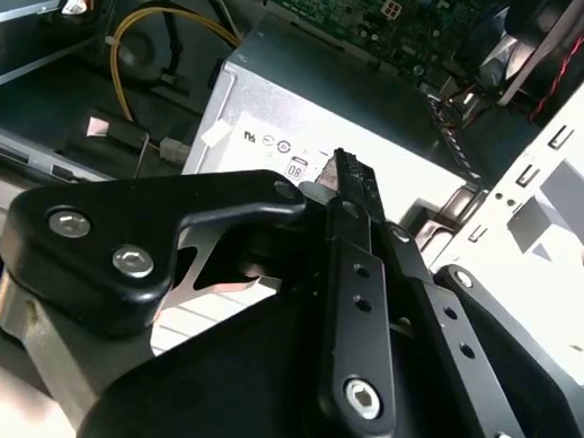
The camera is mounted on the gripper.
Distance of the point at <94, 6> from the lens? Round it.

About 29 centimetres

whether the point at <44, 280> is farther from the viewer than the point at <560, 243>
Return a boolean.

False

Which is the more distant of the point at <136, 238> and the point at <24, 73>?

The point at <24, 73>

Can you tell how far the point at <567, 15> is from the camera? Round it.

About 17 centimetres

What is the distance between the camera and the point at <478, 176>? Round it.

About 23 centimetres

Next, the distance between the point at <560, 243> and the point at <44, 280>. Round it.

About 45 centimetres

